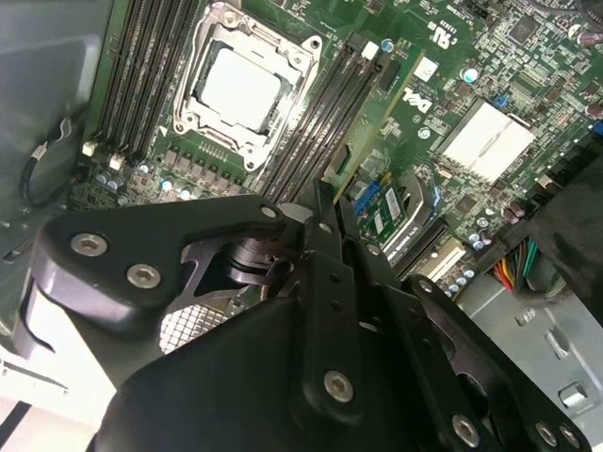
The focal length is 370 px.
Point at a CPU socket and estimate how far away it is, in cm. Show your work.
Position in the image: (248, 79)
Edge pixels: (223, 145), (265, 25)
Size in pixels = √((265 − 223)² + (145 − 25)²) = 127 px
True size ≈ 8.3 cm
Depth = focal length × true size ÷ size in pixels = 370 × 8.3 ÷ 127 = 24.2 cm
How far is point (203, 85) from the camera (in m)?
0.243
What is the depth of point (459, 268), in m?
0.309
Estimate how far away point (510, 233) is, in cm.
27.6
